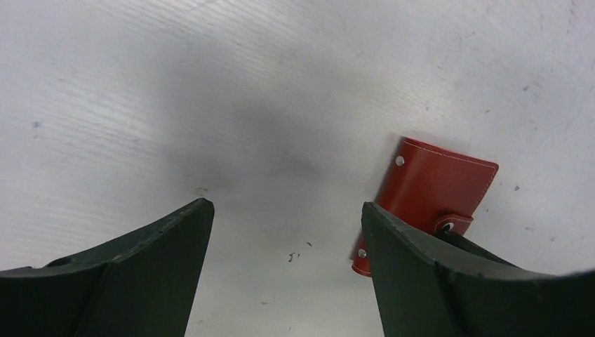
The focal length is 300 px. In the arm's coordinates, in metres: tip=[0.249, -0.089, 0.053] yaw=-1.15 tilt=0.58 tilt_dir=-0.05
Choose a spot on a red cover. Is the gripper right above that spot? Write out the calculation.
Red cover: pixel (438, 179)
Going straight down, the gripper lands at: (266, 172)
Offset right in the picture: about 0.115 m
Offset up in the picture: about -0.010 m
Picture right, in the arm's axes = (cos(yaw), sin(yaw)) = (cos(-1.15), sin(-1.15)) = (0.408, -0.913)
Picture up, in the arm's axes = (-sin(yaw), cos(yaw)) = (0.913, 0.408)
Move = offset right * picture right + offset up * picture up = 0.115 * (0.408, -0.913) + (-0.010) * (0.913, 0.408) = (0.038, -0.109) m
Goal = tip + move = (0.249, -0.089) + (0.038, -0.109) = (0.287, -0.198) m
Distance to move = sqrt(0.038^2 + (-0.109)^2) = 0.115 m
Lined up (within 0.02 m)? 0.115 >= 0.02, so no
